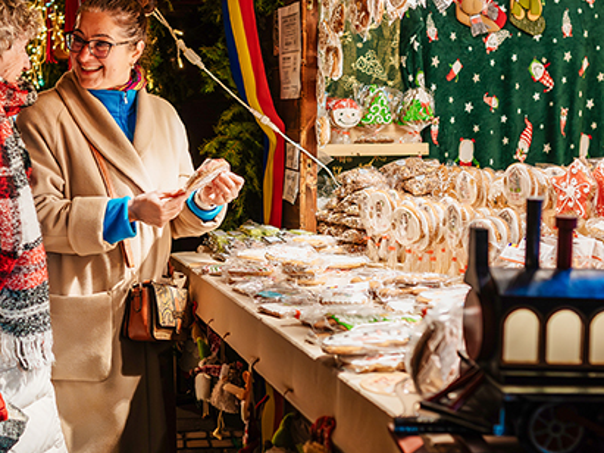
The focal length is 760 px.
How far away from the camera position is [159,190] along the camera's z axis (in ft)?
9.22

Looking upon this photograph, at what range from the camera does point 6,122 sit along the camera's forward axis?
84.5 inches

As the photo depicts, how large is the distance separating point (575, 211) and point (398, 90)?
1713 millimetres

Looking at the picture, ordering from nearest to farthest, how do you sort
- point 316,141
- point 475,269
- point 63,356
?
1. point 475,269
2. point 63,356
3. point 316,141

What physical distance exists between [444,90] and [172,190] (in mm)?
2896

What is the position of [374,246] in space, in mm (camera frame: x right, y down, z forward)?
(329, 88, 3540)

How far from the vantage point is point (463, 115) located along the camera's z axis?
534cm

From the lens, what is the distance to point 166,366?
2.93 metres

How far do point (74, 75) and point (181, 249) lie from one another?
188 cm

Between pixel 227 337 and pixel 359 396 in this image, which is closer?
pixel 359 396

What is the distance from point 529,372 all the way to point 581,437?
140 millimetres

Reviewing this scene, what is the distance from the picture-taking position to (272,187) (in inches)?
173

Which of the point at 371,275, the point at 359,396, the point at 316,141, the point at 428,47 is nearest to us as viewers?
the point at 359,396

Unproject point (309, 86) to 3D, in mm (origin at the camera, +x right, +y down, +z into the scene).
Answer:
(38, -772, 4149)

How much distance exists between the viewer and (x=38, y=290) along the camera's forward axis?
2195mm

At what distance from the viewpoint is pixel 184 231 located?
9.71ft

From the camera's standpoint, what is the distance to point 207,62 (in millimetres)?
4460

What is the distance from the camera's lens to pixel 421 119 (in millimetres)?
4699

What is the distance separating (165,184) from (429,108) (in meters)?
2.36

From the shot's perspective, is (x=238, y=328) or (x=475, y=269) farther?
(x=238, y=328)

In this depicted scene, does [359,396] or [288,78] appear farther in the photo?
[288,78]

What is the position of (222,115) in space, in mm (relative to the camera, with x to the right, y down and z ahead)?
(-475, -664, 4500)

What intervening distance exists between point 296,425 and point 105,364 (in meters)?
0.69
